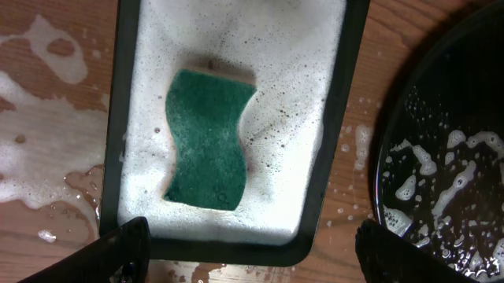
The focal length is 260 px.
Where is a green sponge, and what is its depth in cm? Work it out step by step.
Position in the image: (208, 137)
Opposite edges: (199, 206), (213, 75)
Size in pixels = sqrt((213 - 199)^2 + (206 - 75)^2) = 132 px
Real size: about 11.5 cm
Depth = focal length * real size / size in pixels = 260 * 11.5 / 132 = 22.7 cm
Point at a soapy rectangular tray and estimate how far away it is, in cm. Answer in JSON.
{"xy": [292, 134], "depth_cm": 24.8}
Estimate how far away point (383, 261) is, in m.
0.078
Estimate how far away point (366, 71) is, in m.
0.262
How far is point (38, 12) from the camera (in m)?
0.205
